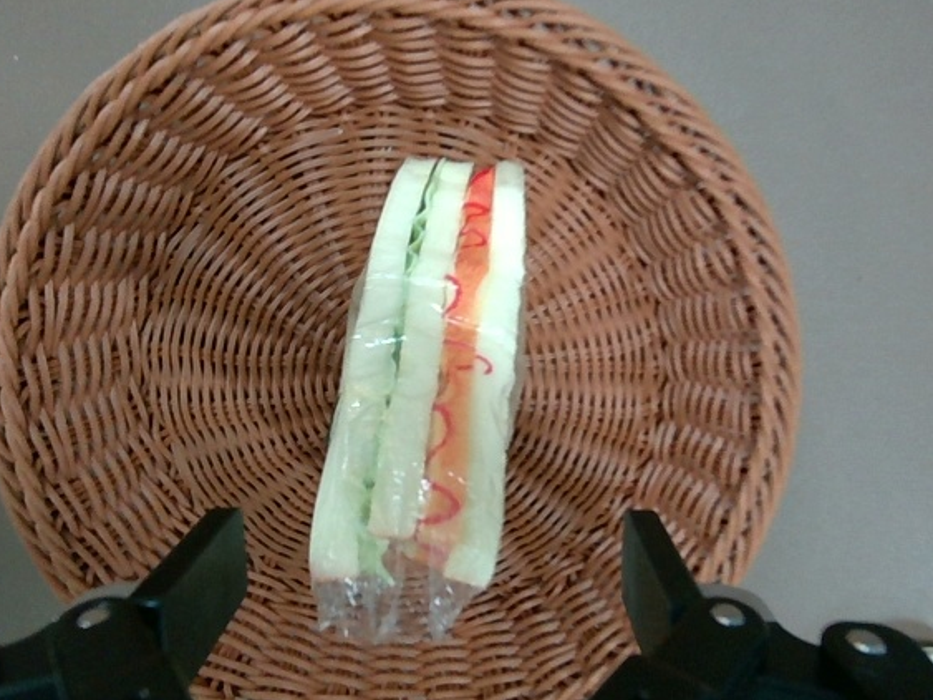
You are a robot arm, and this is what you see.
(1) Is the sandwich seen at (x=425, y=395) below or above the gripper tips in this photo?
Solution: Above.
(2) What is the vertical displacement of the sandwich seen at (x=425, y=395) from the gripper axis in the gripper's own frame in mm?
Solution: Up by 27 millimetres.
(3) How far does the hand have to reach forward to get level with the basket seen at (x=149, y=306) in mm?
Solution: 111 millimetres.
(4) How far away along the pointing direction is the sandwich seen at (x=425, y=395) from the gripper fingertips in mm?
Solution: 21 millimetres.
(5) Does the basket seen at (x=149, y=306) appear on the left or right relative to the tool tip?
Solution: Left.
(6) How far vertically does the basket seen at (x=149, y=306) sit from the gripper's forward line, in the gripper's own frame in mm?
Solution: Up by 38 millimetres.
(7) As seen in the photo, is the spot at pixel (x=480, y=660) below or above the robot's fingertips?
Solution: Below.
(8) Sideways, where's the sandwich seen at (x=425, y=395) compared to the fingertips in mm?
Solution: Left by 5 millimetres.
